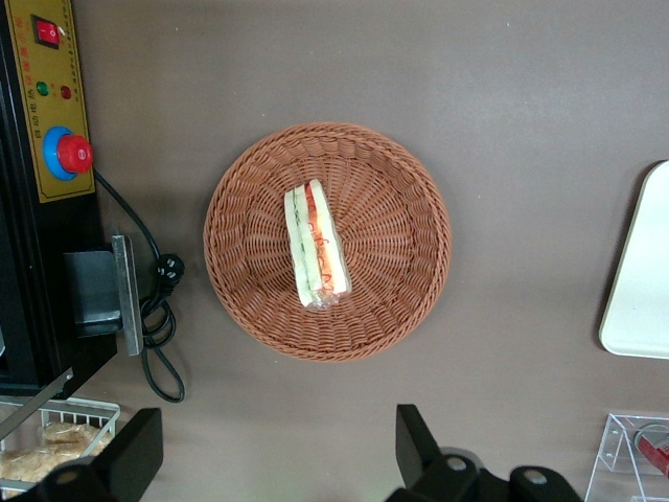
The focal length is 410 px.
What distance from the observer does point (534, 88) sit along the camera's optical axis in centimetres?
47.8

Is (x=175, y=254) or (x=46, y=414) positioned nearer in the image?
(x=175, y=254)

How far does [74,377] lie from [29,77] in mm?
333

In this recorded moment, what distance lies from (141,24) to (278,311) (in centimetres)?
38.3

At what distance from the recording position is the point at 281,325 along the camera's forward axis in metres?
0.54

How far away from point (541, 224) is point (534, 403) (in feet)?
0.87

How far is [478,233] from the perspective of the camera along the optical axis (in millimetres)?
526

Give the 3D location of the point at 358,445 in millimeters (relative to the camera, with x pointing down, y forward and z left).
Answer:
(288, 617, -32)

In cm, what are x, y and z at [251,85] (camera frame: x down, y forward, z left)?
(-20.6, 48.7, 10.4)

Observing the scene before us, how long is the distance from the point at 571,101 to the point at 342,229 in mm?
313

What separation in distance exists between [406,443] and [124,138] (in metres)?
0.52

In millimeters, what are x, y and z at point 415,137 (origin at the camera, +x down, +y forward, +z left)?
(-145, 496, -96)

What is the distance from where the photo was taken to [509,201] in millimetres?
514

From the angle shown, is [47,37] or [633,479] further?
[633,479]

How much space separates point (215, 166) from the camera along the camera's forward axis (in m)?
0.51

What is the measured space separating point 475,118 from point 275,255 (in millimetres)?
300

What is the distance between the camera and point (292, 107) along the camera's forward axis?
1.613 ft

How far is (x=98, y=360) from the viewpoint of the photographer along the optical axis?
0.54m

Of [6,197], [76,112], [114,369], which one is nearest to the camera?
[6,197]

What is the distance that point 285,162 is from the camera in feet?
1.61

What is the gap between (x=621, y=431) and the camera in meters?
0.60

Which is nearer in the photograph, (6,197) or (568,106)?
(6,197)

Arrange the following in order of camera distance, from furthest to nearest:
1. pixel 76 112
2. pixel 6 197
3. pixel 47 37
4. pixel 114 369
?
pixel 114 369 → pixel 76 112 → pixel 47 37 → pixel 6 197
